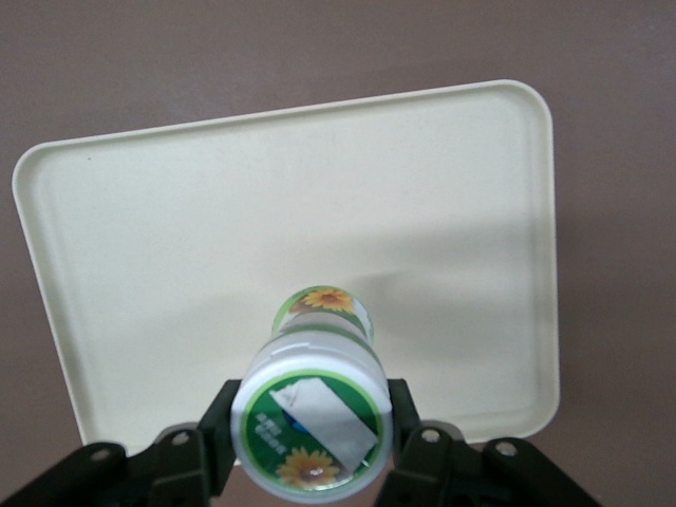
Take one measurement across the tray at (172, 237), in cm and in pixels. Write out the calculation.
Real size ≈ 38.6 cm
Edges: (48, 316), (555, 252)
Size in pixels = √((555 − 48)² + (316 − 252)²) = 511 px
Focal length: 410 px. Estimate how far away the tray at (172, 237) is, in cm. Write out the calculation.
Depth = focal length × real size ÷ size in pixels = 410 × 38.6 ÷ 511 = 31.0 cm
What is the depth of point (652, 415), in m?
0.325
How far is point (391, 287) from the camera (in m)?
0.309
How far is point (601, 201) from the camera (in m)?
0.294
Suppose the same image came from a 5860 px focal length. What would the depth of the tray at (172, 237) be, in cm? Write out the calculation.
Depth = focal length × real size ÷ size in pixels = 5860 × 38.6 ÷ 511 = 442.7 cm
